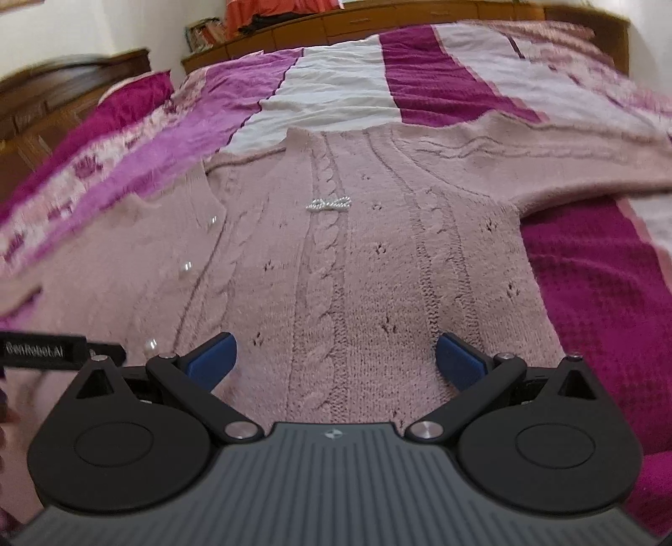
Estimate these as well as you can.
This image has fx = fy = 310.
Query: Tell me how far it is between the point at (186, 397) and the cardigan at (357, 261). In cm, please. A rough figure will do. Just the number.
Result: 14
Query: What's the depth of the point at (186, 397) in this frame, in cm? A rough figure will do. Just the number.
Result: 6
Query: Work out how far the small pearl bow at (329, 205) is from the camera's viewpoint. In cm, please. A rough figure will do. Just the number.
Result: 24
Query: Which is more close to camera, the point at (264, 251) or the cardigan at (357, 261)?
Result: cardigan at (357, 261)
Query: If I'm looking through this camera, how far away is the point at (273, 351), in cm? A rough figure will do. Just the number.
Result: 15
Query: Work out which of the point at (508, 316) and the point at (484, 119) is closer to the camera.
Result: point at (508, 316)
